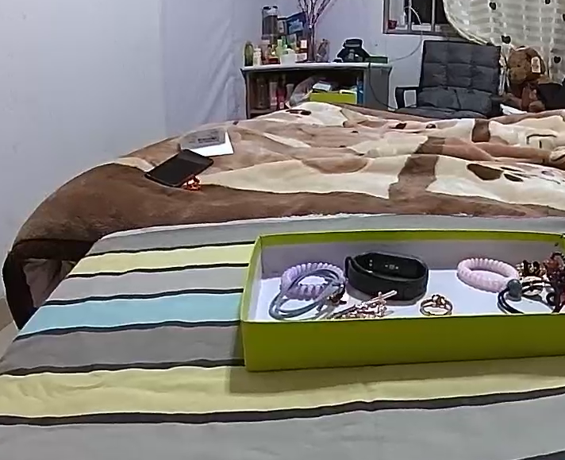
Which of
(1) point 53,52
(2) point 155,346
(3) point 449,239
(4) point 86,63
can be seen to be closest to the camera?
(2) point 155,346

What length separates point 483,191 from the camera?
881 millimetres

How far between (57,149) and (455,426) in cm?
175.6

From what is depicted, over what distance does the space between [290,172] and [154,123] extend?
1363 millimetres

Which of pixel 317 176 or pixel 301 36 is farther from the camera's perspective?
pixel 301 36

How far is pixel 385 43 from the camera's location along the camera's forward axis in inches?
108.45

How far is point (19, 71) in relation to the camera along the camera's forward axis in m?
1.447

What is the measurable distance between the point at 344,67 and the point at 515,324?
8.110 feet

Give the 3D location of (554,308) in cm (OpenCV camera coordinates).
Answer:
(19.8, 5.0, 31.6)

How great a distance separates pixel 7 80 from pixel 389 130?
49.48 inches

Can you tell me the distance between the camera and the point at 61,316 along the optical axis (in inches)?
14.60

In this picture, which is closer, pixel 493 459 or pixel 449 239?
pixel 493 459

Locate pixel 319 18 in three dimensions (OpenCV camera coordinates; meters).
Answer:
(0.176, -1.332, 2.853)

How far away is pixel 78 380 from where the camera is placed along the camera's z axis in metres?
0.286

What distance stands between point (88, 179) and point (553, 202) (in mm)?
876

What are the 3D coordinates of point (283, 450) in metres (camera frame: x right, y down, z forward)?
(-0.001, 0.105, 0.219)

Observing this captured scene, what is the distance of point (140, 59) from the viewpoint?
78.39 inches

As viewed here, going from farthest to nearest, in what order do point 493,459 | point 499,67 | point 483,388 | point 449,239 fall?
point 499,67 → point 449,239 → point 483,388 → point 493,459

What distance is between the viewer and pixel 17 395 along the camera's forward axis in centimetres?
27.4

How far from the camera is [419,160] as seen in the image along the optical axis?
40.21 inches

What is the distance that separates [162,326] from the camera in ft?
1.125

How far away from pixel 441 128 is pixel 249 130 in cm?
57.2

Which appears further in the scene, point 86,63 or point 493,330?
point 86,63
